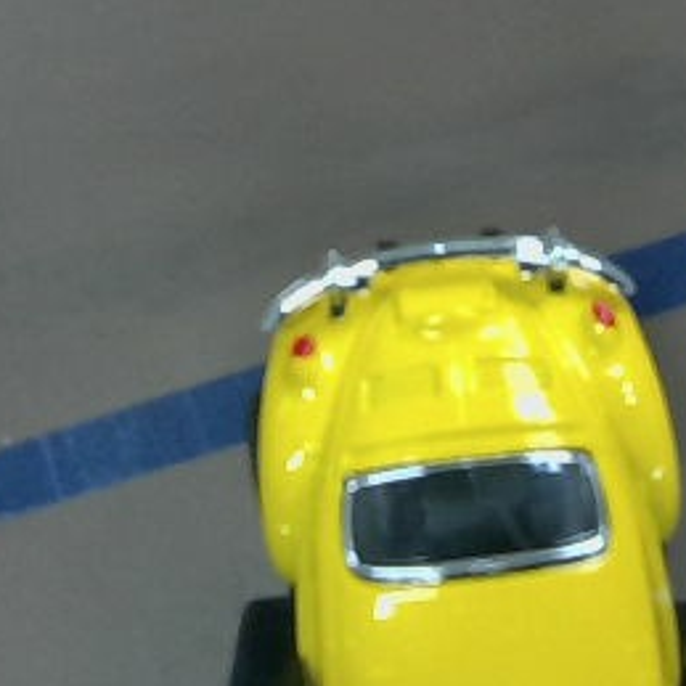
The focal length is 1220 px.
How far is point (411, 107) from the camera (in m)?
0.160
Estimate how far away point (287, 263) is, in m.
0.164
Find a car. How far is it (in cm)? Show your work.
Position in the image: (467, 454)
Edge pixels: (272, 562), (664, 546)
Span in pixels = sqrt((664 - 272)**2 + (562 - 546)**2) = 392 px
Physical span ~ 4.1 cm
Distance = focal length * physical span / span in pixels = 1220 * 4.1 / 392 = 12.8 cm
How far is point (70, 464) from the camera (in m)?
0.169
